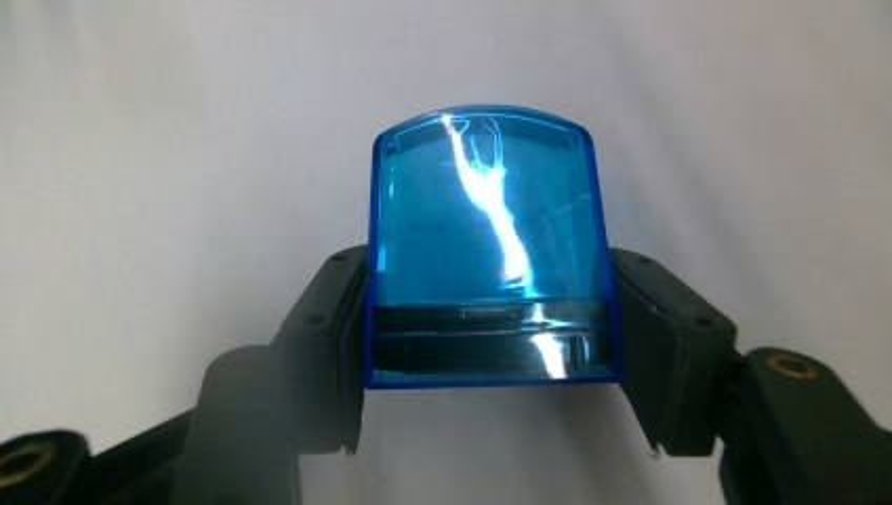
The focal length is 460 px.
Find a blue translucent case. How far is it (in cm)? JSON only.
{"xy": [491, 299], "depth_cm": 8.0}
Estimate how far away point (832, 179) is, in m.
0.130
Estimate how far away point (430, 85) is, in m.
0.153
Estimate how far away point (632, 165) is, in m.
0.138
